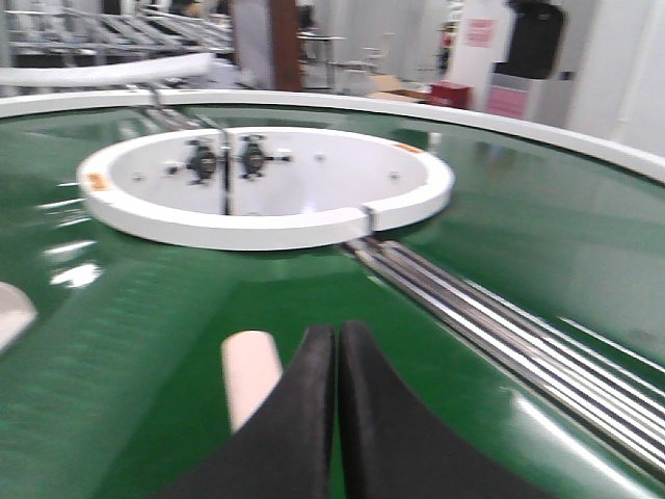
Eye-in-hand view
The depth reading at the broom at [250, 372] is 37.5 centimeters.
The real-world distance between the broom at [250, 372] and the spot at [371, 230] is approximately 38.1 centimeters.
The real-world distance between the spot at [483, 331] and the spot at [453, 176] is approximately 56.6 centimeters.
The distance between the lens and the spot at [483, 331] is 53.8 centimeters.
